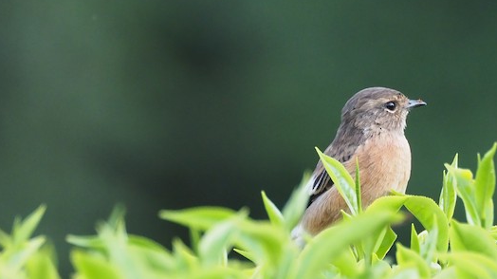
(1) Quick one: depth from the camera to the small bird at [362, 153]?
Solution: 106.5 cm
